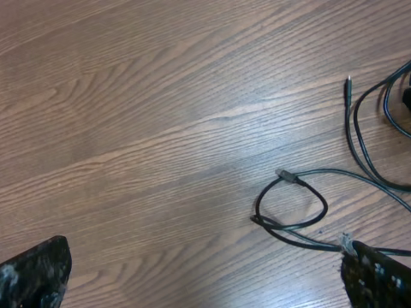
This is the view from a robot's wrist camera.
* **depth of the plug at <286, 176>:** 15.1in
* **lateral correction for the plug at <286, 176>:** right
